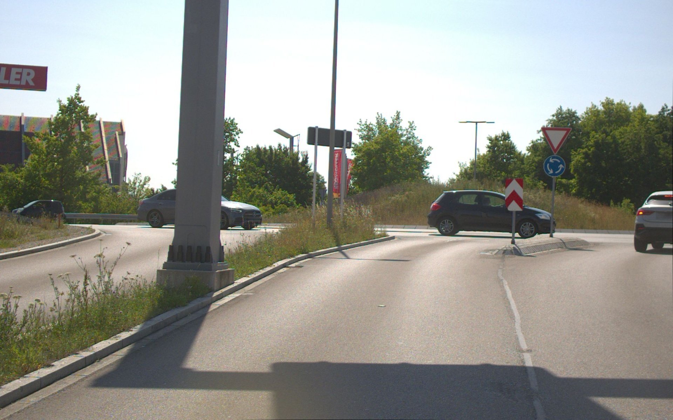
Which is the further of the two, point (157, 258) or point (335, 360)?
point (157, 258)

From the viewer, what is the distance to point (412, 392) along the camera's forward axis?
895 cm

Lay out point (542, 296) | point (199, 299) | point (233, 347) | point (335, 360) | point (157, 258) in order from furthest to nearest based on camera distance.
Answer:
point (157, 258) > point (542, 296) > point (199, 299) > point (233, 347) > point (335, 360)

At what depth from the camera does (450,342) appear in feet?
38.7

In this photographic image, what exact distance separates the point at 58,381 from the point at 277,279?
1007cm

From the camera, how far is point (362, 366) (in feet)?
33.6

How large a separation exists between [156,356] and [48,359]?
4.76 ft

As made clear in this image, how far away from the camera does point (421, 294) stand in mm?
16951

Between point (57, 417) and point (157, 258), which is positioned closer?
point (57, 417)

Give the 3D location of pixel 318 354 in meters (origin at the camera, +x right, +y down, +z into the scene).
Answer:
(-0.14, 1.35, 10.96)

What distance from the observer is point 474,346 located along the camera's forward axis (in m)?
11.4

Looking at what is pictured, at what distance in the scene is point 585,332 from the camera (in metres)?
12.7

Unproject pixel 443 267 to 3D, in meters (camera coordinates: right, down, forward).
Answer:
(2.03, 1.15, 22.29)

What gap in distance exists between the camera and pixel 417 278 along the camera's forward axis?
19.5 meters

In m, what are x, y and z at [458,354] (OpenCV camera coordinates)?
(1.14, 1.35, 10.98)

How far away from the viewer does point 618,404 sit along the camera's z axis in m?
8.57

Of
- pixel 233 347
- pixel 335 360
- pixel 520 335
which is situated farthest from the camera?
pixel 520 335

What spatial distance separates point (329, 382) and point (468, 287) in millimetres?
8811

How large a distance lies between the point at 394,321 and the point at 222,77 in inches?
193

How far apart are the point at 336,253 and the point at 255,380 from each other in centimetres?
1659

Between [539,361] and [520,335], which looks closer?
[539,361]

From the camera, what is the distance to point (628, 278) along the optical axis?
20132 millimetres

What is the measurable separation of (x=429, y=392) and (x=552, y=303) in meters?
7.04
